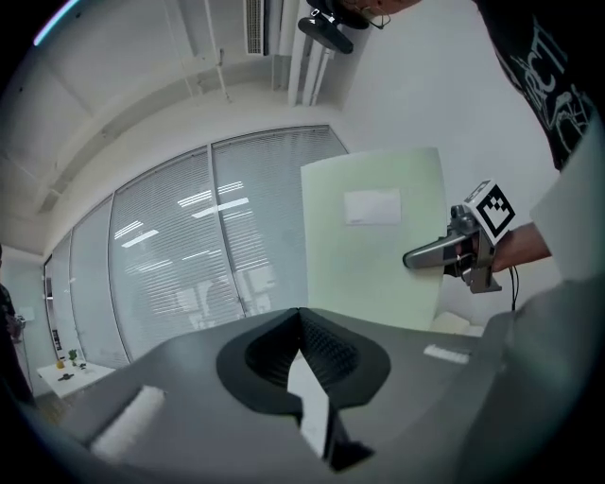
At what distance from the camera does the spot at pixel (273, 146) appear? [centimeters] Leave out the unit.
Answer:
100.6
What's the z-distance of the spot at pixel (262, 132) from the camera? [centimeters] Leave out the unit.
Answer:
100.1
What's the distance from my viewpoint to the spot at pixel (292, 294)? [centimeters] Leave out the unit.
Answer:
78.5
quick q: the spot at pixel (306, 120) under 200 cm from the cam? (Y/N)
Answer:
Y.
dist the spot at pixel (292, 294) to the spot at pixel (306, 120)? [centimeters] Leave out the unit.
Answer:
149.1
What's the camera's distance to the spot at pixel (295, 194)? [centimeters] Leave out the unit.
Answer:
93.3
